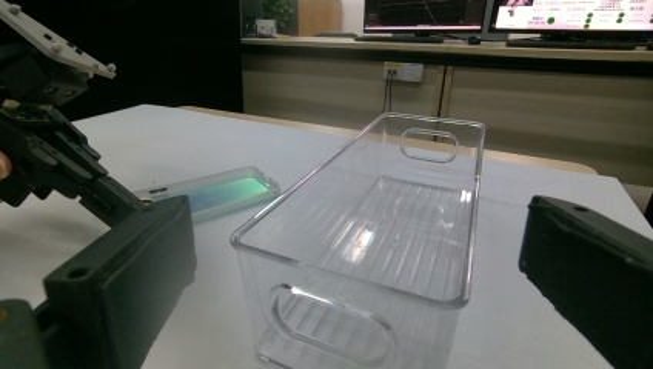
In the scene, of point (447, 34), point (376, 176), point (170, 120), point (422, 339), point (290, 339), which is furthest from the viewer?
point (447, 34)

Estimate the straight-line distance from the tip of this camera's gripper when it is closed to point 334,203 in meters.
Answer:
0.144

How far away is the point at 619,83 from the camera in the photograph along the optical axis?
1.194 metres

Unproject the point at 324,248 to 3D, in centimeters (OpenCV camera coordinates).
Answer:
(-0.1, 4.8, 25.2)

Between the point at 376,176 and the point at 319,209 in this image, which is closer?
the point at 319,209

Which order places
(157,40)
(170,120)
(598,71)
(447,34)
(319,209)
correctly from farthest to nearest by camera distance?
(447,34) > (157,40) > (598,71) > (170,120) > (319,209)

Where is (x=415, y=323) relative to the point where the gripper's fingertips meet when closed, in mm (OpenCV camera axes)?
(23, 43, 6)

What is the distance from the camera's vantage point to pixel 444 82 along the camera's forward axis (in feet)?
4.685

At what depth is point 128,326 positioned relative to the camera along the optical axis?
60mm

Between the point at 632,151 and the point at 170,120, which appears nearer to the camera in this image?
the point at 170,120

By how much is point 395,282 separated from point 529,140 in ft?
4.737

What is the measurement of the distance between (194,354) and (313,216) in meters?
0.104

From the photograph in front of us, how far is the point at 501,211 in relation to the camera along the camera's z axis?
307mm

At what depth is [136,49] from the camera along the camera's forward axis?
1091 millimetres

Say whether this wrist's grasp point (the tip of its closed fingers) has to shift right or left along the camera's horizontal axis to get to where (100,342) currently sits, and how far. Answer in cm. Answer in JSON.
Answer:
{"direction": "left", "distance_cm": 4.6}

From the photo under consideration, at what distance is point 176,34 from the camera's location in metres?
1.206

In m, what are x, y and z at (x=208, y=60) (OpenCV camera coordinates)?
(-0.471, -0.497, 1.342)

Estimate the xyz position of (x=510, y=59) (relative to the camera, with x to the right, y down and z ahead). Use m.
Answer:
(0.556, -0.377, 1.002)

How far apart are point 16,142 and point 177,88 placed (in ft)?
3.823

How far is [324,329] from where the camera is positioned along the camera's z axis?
187mm

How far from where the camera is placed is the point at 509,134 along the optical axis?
1420mm

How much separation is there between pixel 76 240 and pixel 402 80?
141.0cm

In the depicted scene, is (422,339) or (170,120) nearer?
(422,339)

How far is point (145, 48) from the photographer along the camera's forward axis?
1.118 metres

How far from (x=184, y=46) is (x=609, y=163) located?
1.712 meters

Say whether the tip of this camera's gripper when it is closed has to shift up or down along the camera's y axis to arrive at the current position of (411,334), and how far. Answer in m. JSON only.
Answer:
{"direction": "down", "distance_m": 0.048}

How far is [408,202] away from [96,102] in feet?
3.514
